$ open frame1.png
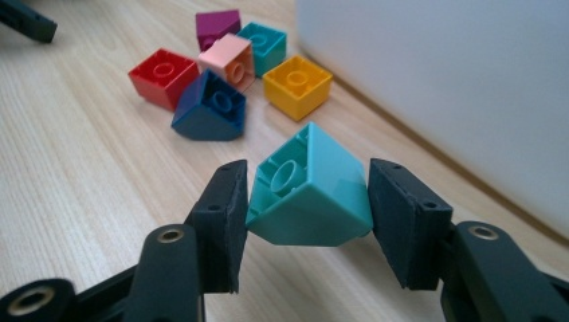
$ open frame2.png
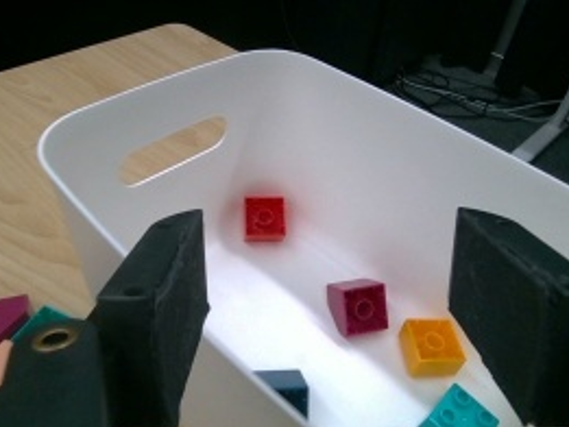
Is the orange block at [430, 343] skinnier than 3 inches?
yep
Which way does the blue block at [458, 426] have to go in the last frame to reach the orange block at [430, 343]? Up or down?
up
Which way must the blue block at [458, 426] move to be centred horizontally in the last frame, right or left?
left
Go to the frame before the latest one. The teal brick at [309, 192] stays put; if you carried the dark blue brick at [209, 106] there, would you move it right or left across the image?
right
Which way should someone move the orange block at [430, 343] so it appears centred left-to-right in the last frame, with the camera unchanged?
left
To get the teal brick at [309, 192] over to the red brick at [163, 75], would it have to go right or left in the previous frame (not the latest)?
left
